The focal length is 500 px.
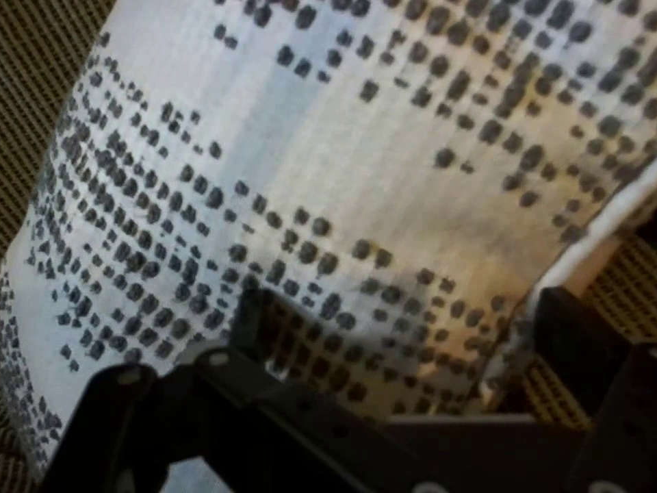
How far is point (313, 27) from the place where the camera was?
14.2cm

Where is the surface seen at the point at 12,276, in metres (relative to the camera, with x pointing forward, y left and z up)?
(0.219, 0.141, -0.013)

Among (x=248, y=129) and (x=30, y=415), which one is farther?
(x=30, y=415)

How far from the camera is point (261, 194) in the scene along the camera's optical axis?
5.84 inches

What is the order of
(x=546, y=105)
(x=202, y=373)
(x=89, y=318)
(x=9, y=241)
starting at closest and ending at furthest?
(x=202, y=373) → (x=546, y=105) → (x=89, y=318) → (x=9, y=241)

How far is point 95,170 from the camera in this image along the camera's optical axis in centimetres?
18.2

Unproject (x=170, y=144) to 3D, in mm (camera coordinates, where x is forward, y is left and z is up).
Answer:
(165, 52, 34)

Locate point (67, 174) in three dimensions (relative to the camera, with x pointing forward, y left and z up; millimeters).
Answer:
(190, 101, 28)

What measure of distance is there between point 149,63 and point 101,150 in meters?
0.036

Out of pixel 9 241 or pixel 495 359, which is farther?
pixel 9 241

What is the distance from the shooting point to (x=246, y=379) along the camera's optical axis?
0.106 m

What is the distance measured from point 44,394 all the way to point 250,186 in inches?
4.57

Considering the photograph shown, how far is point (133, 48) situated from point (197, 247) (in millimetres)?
83

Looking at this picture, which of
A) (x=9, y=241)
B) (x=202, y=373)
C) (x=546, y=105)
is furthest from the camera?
(x=9, y=241)

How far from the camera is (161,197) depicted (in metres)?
0.165

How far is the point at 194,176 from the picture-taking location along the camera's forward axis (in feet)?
0.522

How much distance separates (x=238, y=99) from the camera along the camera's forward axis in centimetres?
15.2

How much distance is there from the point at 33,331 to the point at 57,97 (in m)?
0.134

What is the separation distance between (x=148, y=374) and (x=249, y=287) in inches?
1.96

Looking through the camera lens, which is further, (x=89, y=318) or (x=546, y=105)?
(x=89, y=318)

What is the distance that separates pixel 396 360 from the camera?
14.5 centimetres

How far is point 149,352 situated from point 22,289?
82 millimetres

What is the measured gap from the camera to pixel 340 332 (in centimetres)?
14.4
